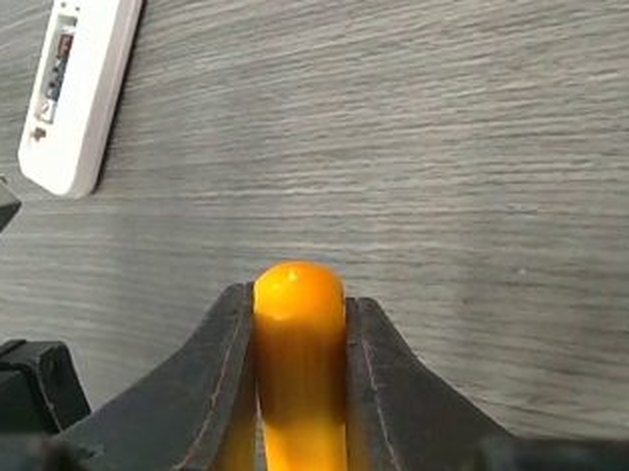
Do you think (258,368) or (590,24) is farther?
(590,24)

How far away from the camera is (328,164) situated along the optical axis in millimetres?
234

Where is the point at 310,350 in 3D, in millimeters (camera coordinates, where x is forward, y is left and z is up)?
(129, 1, -19)

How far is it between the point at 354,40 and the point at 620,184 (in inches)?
3.70

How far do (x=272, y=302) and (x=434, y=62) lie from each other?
107mm

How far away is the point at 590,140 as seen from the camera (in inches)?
6.95

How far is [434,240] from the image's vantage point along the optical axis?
0.205 m

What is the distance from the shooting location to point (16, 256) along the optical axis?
0.377 meters

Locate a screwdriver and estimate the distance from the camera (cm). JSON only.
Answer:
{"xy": [302, 408], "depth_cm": 13.6}

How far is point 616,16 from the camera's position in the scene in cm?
17.4

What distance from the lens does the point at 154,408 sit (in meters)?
0.090

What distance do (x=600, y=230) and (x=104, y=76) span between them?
211 millimetres

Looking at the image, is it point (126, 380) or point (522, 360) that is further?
point (126, 380)

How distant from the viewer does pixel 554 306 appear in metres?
0.180

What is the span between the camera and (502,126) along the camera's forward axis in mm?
193

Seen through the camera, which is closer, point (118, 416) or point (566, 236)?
point (118, 416)

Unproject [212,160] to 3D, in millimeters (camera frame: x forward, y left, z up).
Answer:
(274, 36, 26)
